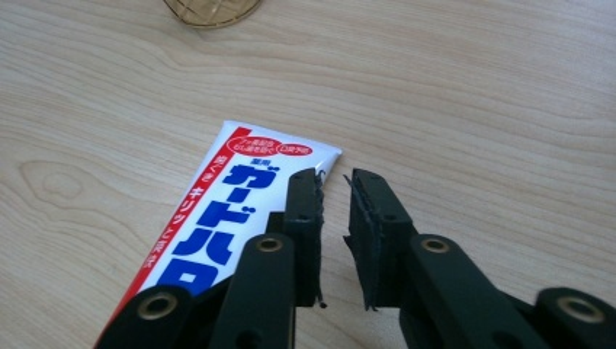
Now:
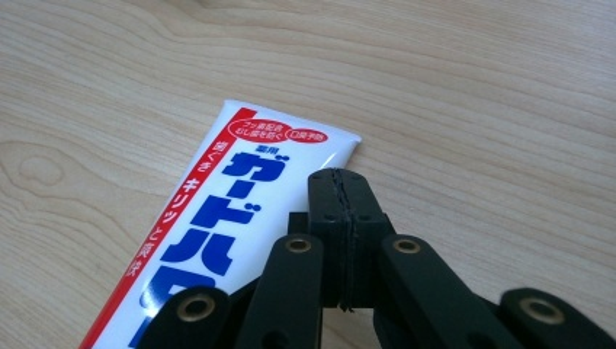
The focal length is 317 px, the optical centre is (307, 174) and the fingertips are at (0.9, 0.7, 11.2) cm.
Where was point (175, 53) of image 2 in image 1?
[179, 80]
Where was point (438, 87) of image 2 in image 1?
[408, 106]
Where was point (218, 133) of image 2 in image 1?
[218, 148]
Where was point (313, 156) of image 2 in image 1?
[299, 166]
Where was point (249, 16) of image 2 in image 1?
[244, 47]
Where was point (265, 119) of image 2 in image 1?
[258, 137]
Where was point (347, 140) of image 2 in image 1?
[330, 152]
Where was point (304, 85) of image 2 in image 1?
[293, 106]
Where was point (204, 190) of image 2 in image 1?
[208, 197]
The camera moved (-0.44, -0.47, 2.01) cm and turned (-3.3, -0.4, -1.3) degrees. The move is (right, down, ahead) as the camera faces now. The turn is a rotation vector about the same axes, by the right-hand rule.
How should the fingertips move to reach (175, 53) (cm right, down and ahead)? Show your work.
Same point in image 1: (179, 80)
Lens distortion: small
Corrected for the turn = (179, 80) rotated by (3.3, 0.4, 1.3) degrees = (182, 57)
Parallax in x = 182 - 175 = 7 px, too small to triangulate
Depth ≈ 16.9 cm
Right of the camera = (x - centre x) × depth / focal length = (175 - 307) × 16.9 / 317 = -7.0 cm
Down from the camera = (y - centre y) × depth / focal length = (53 - 174) × 16.9 / 317 = -6.5 cm
Offset = (right, down, depth) - fingertips = (-7.0, -6.5, 16.9) - (0.9, 0.7, 11.2) = (-7.9, -7.2, 5.7) cm
Between the fingers? no
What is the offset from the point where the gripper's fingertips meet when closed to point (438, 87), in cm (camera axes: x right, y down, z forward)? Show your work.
Same point in image 1: (408, 106)
Lens distortion: small
Corrected for the turn = (408, 106) rotated by (3.3, 0.4, 1.3) degrees = (414, 89)
Parallax in x = 414 - 438 = -24 px
Pixels from centre = 414 - 307 = 107 px
Depth = (focal length × move right - pixels from centre × move ahead) / parallax = (317 × (-0.44) - 107 × 2.01) / (-24) = (-139.48 - 215.07) / (-24) = -354.55 / (-24) = 14.8 cm
Right of the camera = (x - centre x) × depth / focal length = (438 - 307) × 14.8 / 317 = 6.1 cm
Down from the camera = (y - centre y) × depth / focal length = (87 - 174) × 14.8 / 317 = -4.1 cm
Offset = (right, down, depth) - fingertips = (6.1, -4.1, 14.8) - (0.9, 0.7, 11.2) = (5.2, -4.8, 3.6) cm
Between the fingers? no
